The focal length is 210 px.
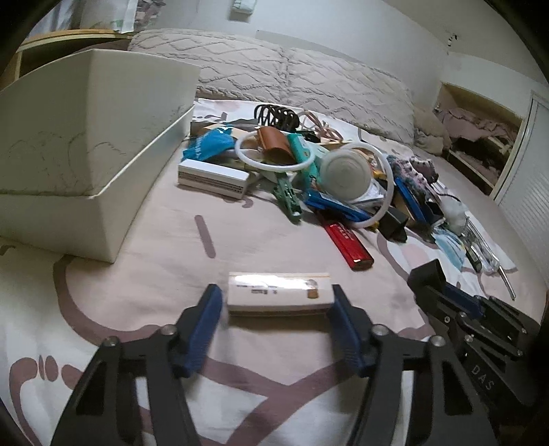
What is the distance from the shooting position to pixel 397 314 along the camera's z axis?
0.118 metres

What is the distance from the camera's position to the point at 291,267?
136 mm

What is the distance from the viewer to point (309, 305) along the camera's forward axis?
9.6 cm

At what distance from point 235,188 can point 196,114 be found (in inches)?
12.27

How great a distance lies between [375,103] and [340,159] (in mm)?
814

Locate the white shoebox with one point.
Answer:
[85, 144]

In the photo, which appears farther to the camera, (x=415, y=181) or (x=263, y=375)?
(x=415, y=181)

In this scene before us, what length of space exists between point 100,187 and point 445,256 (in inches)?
12.36

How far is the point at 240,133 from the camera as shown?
219 millimetres

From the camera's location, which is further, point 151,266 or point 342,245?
point 342,245

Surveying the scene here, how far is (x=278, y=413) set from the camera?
0.066m

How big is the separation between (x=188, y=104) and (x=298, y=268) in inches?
10.53

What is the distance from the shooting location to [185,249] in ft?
0.417

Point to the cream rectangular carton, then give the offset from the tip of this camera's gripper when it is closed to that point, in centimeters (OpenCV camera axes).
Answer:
(280, 296), offset (0.4, -0.5, -3.4)

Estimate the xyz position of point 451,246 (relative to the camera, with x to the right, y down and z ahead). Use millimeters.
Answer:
(222, 14, 190)

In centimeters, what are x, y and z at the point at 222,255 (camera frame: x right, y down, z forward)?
(-3.1, 1.3, 13.1)

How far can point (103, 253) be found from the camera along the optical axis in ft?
0.315

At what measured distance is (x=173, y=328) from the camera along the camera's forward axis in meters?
0.070

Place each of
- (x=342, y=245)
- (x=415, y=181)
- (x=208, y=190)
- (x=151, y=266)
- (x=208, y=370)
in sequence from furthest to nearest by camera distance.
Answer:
(x=415, y=181) > (x=208, y=190) > (x=342, y=245) > (x=151, y=266) > (x=208, y=370)
